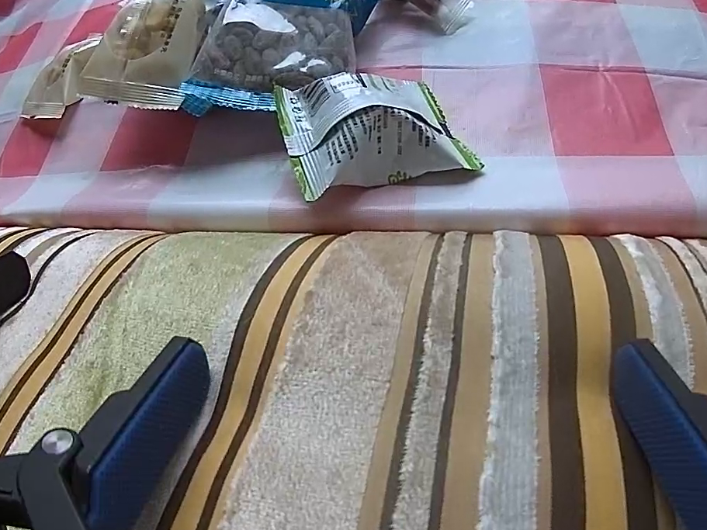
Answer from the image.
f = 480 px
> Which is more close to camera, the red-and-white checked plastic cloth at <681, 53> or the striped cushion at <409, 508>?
The striped cushion.
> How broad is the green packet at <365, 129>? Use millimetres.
45 millimetres.
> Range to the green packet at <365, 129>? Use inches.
6.8 inches.
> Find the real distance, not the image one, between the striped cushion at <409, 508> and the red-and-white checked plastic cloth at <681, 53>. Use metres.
0.247 metres.
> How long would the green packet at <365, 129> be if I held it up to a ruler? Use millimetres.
65 millimetres.
